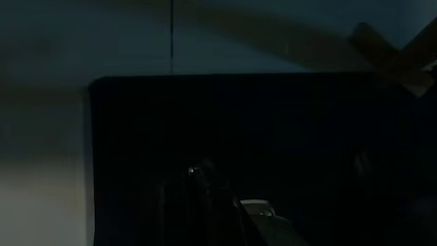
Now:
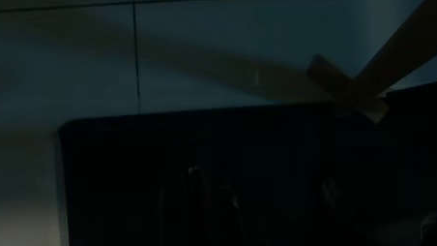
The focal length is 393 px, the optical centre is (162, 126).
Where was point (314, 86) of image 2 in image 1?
[355, 55]
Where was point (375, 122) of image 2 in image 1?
[418, 96]
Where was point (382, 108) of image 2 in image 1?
[427, 82]
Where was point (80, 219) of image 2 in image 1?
[106, 177]
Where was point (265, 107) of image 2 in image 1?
[302, 74]
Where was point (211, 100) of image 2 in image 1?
[246, 64]
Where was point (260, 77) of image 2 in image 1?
[299, 43]
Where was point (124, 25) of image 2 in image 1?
out of view
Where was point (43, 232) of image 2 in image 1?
[68, 188]
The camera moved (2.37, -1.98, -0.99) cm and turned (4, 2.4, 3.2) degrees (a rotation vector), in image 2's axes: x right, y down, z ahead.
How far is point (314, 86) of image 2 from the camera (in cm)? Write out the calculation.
Same point in image 1: (355, 55)
Lens distortion: small
Without the rotation = (355, 55) rotated by (-4, -2.4, -3.2) degrees = (330, 74)
Parallax in x = 330 - 314 = 16 px
Pixels from centre = 330 - 162 = 168 px
Depth = (focal length * move right - pixels from centre * move ahead) / parallax = (393 * 2.37 - 168 * (-0.99)) / 16 = (931.41 - (-166.32)) / 16 = 1097.73 / 16 = 68.6 cm
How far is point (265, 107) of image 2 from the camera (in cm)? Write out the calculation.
Same point in image 1: (302, 74)
Lens distortion: small
Without the rotation = (302, 74) rotated by (-4, -2.4, -3.2) degrees = (280, 95)
Parallax in x = 280 - 265 = 15 px
Pixels from centre = 280 - 162 = 118 px
Depth = (focal length * move right - pixels from centre * move ahead) / parallax = (393 * 2.37 - 118 * (-0.99)) / 15 = (931.41 - (-116.82)) / 15 = 1048.23 / 15 = 69.9 cm
